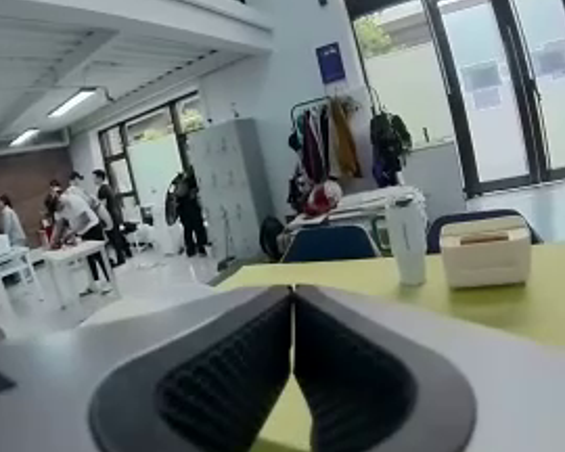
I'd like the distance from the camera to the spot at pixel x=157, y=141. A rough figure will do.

~5.3 m

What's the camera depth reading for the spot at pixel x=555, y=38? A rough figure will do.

~2.3 m

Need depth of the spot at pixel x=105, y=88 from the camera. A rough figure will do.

~3.5 m

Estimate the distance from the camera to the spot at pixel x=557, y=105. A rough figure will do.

~2.6 m

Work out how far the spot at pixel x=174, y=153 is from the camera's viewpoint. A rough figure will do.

~5.2 m

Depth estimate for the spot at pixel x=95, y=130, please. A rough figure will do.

~5.6 m

